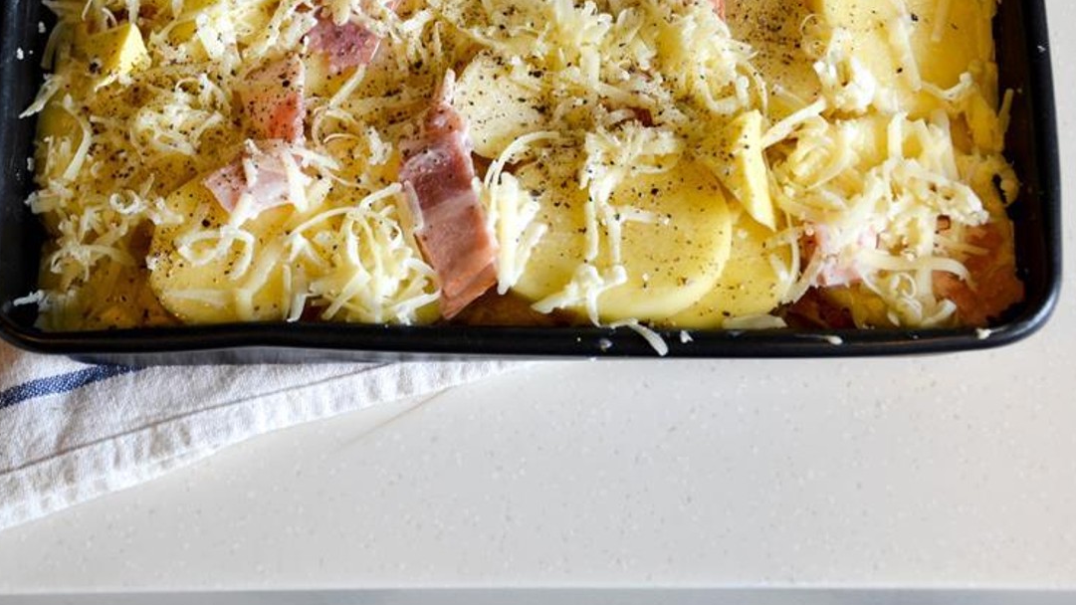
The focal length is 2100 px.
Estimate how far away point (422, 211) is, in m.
0.606
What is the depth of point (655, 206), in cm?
60.5
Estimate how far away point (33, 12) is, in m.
0.651
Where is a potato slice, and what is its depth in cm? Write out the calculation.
Position in the image: (647, 244)
Edge pixels: (533, 252), (729, 232)
Size in pixels = √((729 - 533)² + (252 - 232)²) = 197 px
Real size ≈ 5.7 cm
Depth = focal length · real size / size in pixels = 2100 · 5.7 / 197 = 60.8 cm
